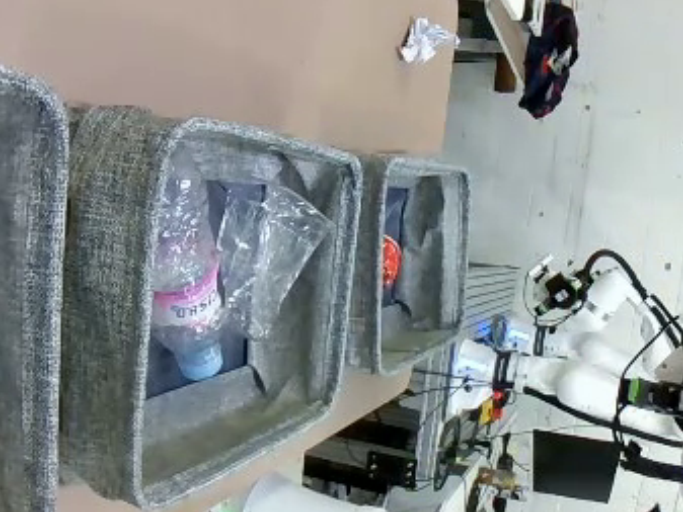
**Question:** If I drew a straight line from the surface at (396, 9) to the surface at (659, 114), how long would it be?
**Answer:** Around 2.846 m.

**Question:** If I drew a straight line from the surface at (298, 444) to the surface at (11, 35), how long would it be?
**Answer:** Around 0.526 m.

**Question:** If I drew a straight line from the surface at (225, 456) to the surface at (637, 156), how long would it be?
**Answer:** Around 3.257 m.

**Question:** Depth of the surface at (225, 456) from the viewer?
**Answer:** It's roughly 0.483 m from the lens.

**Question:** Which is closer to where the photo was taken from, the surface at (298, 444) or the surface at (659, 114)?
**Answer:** That's the surface at (298, 444).

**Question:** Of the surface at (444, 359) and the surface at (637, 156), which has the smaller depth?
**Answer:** It's the surface at (444, 359).

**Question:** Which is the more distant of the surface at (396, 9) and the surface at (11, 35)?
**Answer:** The surface at (396, 9) is further.

